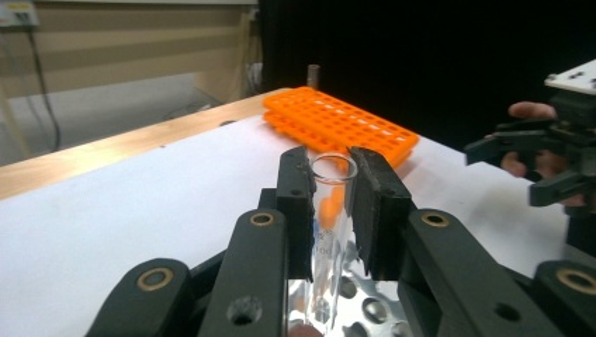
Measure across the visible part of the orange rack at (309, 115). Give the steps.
Physical size ~ 24.9 cm
Opposite edges: (265, 98), (404, 158)
Size in the image = sqrt((404 - 265)**2 + (158 - 98)**2) = 151 px
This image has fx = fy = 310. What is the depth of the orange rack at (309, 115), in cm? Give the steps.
Distance from the camera = focal length * physical size / size in the image = 310 * 24.9 / 151 = 51.1 cm
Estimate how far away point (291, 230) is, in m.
0.08
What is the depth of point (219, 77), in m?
1.88
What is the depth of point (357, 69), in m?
1.28
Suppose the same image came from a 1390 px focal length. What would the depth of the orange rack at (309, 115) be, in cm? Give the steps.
Distance from the camera = focal length * physical size / size in the image = 1390 * 24.9 / 151 = 229.2 cm
